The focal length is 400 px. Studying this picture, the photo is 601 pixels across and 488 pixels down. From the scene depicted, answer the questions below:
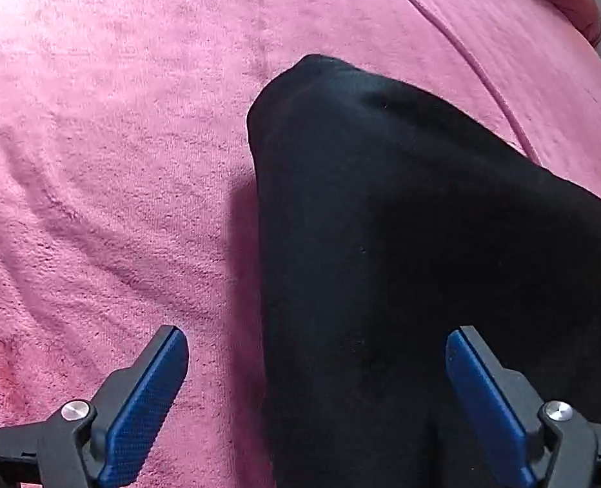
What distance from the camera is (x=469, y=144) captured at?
15.9 cm

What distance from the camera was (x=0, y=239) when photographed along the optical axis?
13.6 centimetres

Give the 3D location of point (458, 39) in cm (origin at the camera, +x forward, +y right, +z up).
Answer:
(35.1, 16.3, 21.1)

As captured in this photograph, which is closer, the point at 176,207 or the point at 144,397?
the point at 144,397

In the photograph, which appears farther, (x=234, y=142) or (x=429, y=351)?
(x=234, y=142)

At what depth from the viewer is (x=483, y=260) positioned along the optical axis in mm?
155

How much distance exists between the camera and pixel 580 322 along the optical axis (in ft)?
0.595

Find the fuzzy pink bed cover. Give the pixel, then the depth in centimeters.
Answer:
[79, 40], 18.5 centimeters

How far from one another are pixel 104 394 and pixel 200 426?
72 millimetres

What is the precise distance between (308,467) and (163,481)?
0.059 metres

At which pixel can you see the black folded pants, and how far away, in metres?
[427, 258], 0.144 metres

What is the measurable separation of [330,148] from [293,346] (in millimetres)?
71

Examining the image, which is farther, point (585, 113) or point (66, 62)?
point (585, 113)

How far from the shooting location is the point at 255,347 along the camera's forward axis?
0.164m

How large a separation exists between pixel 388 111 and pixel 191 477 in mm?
164

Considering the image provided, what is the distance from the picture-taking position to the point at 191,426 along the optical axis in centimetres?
14.0

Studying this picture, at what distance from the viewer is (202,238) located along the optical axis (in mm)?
172

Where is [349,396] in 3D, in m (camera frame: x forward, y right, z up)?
(0.123, 0.015, -0.050)

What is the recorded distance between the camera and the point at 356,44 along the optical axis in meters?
0.271
